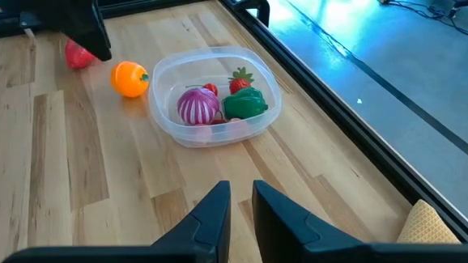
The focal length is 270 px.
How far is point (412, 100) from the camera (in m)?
1.763
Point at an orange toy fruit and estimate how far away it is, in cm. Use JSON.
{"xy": [129, 77], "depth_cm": 38.5}
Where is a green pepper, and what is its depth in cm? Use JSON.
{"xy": [245, 105], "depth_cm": 34.6}
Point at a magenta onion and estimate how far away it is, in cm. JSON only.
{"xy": [199, 103], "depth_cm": 34.8}
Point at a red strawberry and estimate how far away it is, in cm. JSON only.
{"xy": [242, 79], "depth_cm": 38.2}
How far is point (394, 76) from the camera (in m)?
1.923
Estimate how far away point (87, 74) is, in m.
0.452
